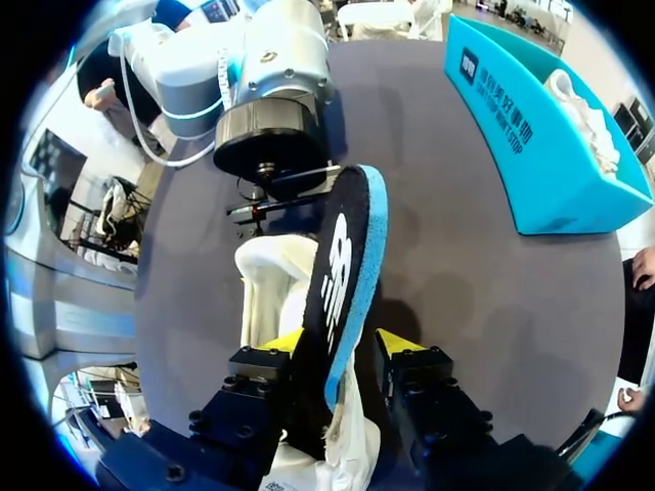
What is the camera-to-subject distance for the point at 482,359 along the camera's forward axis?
168mm

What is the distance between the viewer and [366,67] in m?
0.317

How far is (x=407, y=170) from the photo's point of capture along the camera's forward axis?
237 millimetres

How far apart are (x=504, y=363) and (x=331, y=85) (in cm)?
33.7

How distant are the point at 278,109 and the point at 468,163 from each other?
9.36 inches

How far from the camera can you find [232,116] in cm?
9.4

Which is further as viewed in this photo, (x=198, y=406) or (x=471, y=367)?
(x=198, y=406)

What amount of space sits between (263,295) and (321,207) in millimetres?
128

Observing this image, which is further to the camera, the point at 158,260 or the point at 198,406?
the point at 158,260

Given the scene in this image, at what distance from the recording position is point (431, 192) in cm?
22.4

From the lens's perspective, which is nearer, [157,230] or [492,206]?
[492,206]

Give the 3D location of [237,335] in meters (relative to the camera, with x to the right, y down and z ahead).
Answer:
(-0.123, 0.099, 0.221)

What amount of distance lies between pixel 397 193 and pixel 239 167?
170 millimetres

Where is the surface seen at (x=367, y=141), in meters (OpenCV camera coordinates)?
(0.034, -0.146, 0.257)

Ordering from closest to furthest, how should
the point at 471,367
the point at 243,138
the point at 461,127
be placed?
the point at 243,138, the point at 471,367, the point at 461,127

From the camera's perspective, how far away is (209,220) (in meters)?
0.272

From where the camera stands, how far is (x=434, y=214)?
0.218m

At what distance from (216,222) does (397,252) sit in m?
0.245

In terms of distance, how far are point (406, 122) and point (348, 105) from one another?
0.322ft

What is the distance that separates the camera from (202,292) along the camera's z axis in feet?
0.802

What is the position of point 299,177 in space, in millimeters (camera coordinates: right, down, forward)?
(-33, -58, 158)

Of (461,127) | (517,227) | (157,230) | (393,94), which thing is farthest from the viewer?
(157,230)

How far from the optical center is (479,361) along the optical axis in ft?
0.552
